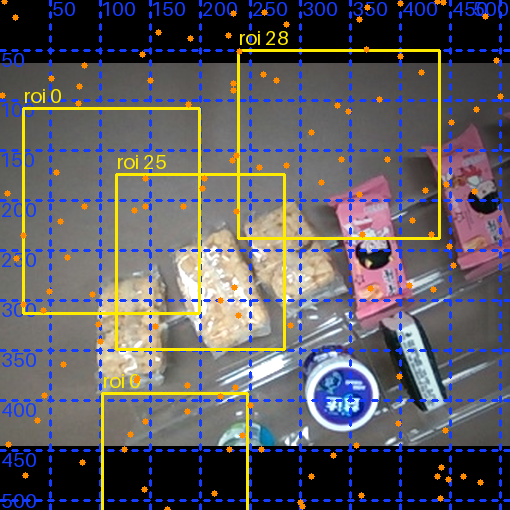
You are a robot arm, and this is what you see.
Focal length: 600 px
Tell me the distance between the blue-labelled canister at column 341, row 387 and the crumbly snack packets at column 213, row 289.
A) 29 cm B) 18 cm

B)

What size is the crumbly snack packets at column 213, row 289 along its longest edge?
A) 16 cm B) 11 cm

B)

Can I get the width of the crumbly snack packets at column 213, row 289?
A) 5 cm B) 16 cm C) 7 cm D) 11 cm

C)

